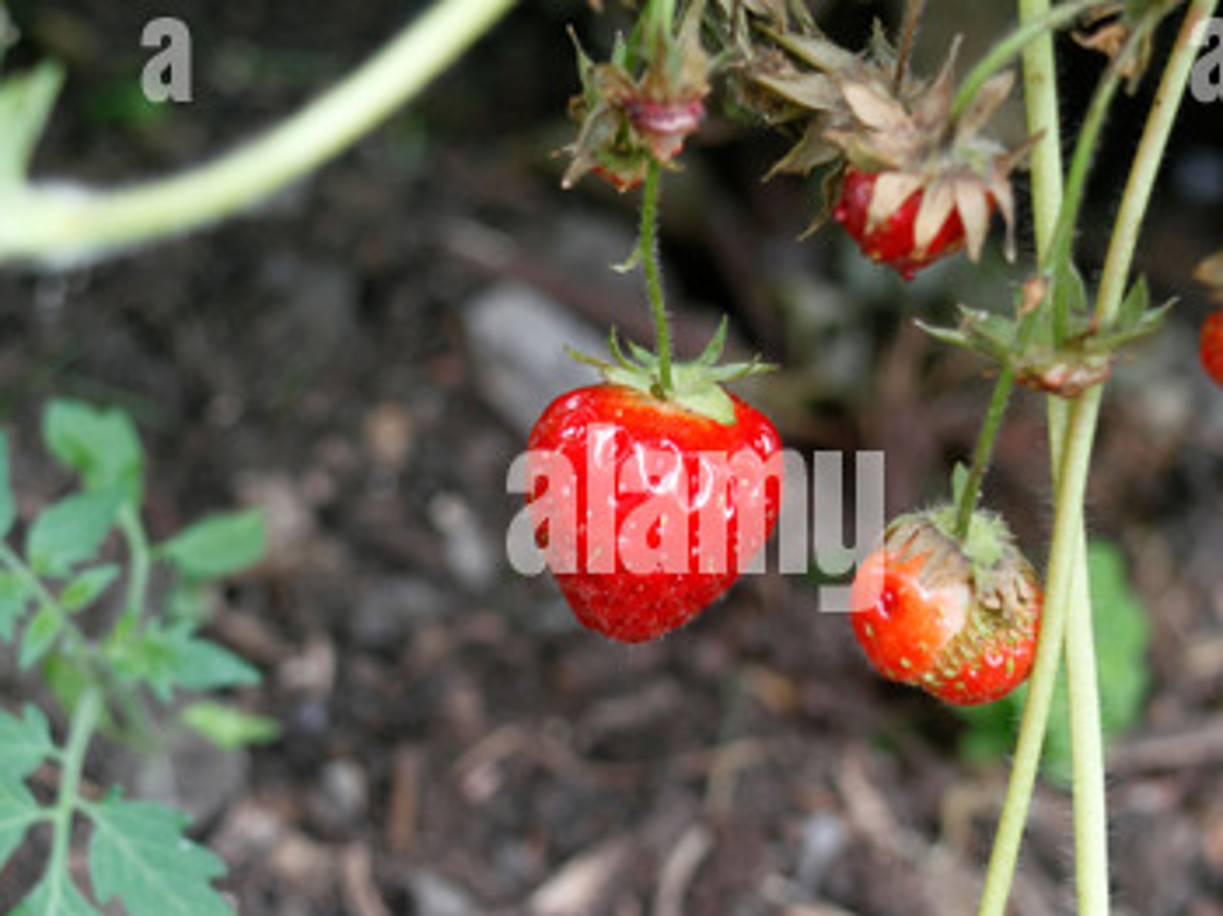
Input: Is the small red strawberry located at (651, 501) more than 0.012 m wide, edge to edge? (yes/no)
Output: yes
Input: Please check if the unripe strawberry located at (948, 610)'s width goes beyond 0.008 m. (yes/no)
Output: yes
Input: Along its longest axis, how long is the green calyx located at (1053, 333) (metres)?
Output: 0.022 m
Input: Estimate the camera's range to the small red strawberry located at (651, 501). Answer in metres.
Output: 0.269 m
